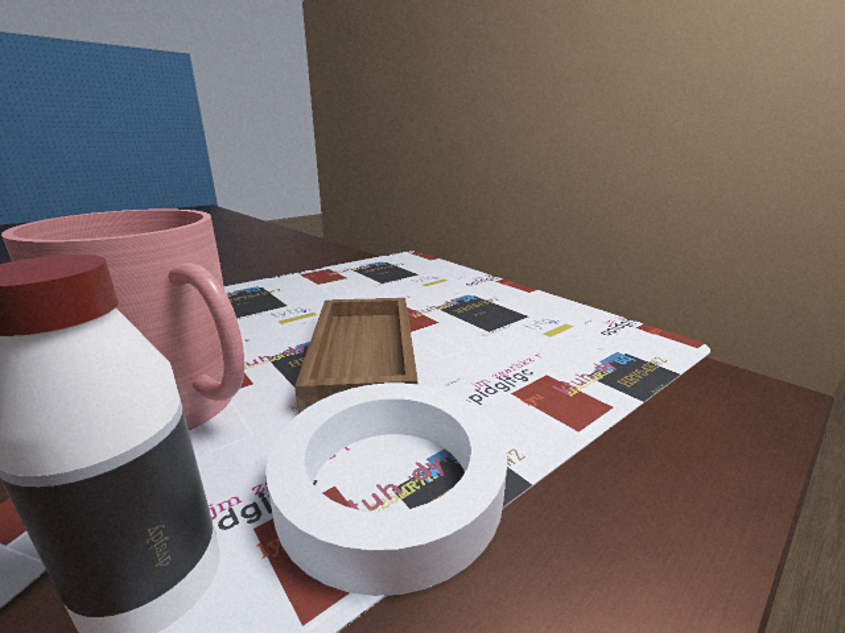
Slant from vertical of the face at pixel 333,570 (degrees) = 0
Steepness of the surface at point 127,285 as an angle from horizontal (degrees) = 89
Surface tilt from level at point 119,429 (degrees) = 90
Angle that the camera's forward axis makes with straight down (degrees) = 67
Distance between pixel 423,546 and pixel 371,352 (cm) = 18
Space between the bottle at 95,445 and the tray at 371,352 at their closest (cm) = 8
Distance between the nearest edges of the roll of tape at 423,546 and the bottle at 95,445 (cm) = 2
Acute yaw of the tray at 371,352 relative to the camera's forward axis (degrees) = 5
